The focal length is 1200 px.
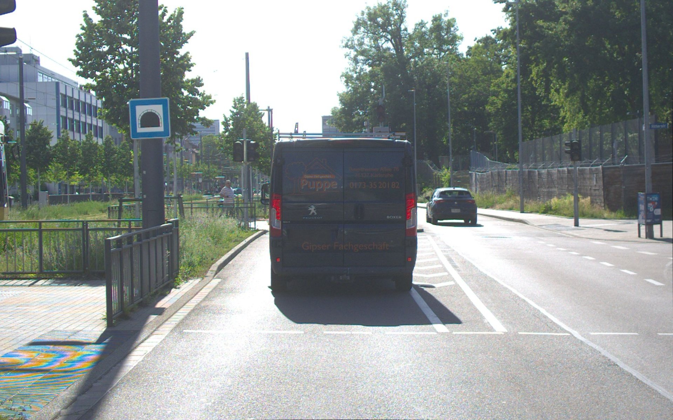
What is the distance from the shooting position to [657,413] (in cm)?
840

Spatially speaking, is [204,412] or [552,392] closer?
[204,412]

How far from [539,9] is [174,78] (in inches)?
1781

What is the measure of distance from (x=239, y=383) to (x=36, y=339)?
3.16 metres

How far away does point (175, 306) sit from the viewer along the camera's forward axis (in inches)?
597

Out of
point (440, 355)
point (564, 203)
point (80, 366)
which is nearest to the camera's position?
point (80, 366)

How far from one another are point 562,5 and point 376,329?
60384mm

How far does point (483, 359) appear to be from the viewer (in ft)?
35.3

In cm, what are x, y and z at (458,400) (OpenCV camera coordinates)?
(91, 142, 877)

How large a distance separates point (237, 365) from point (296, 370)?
1.80 ft

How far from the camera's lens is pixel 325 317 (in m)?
14.0

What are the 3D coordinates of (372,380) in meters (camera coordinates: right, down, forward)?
(0.31, 1.39, 9.59)

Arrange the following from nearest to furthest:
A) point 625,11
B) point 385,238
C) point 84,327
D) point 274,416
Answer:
point 274,416 → point 84,327 → point 385,238 → point 625,11

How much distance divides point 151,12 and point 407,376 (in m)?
19.6

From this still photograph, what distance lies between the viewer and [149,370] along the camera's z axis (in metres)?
10.0

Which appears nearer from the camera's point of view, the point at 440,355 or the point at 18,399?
the point at 18,399

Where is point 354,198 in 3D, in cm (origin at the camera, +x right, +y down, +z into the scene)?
(26, -10, 1586)

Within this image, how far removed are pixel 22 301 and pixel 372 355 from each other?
649cm

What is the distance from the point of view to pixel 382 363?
10.5m

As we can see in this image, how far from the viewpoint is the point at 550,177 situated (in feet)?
207

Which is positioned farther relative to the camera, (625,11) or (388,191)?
(625,11)

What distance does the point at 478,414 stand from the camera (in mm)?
8286

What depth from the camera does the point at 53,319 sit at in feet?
44.9
